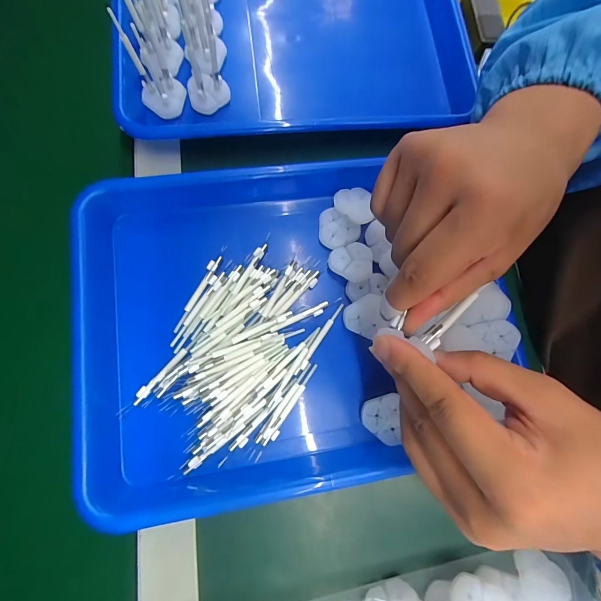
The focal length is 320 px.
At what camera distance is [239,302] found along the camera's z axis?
25.7 centimetres

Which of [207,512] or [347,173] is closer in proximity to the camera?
[207,512]

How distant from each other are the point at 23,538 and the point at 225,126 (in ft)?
2.50

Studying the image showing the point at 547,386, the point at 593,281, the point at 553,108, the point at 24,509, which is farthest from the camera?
the point at 24,509

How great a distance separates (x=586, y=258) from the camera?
23.3cm

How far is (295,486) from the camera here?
219 millimetres

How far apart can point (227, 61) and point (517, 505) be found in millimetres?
393

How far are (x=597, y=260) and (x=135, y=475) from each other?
0.36 m

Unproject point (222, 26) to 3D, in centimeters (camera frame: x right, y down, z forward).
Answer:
(-7.6, -26.7, 31.4)

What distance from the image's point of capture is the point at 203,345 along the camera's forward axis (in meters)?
0.25

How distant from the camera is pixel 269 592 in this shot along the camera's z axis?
22.8cm

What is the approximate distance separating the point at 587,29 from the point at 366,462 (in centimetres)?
29.5

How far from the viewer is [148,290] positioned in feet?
0.91

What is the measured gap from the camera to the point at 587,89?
0.601 feet

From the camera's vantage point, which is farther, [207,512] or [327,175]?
[327,175]

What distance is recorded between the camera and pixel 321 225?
28.0 centimetres

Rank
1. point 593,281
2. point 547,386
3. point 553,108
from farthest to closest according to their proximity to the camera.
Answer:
point 593,281 > point 553,108 > point 547,386

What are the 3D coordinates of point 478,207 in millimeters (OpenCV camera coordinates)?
(79, -42, 144)

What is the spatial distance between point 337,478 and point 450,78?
587 mm

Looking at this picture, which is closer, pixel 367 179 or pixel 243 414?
pixel 243 414

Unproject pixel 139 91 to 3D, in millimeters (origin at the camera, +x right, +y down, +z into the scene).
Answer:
(-141, -183, 283)

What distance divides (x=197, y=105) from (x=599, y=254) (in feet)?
1.12

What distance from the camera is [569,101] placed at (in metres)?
0.18
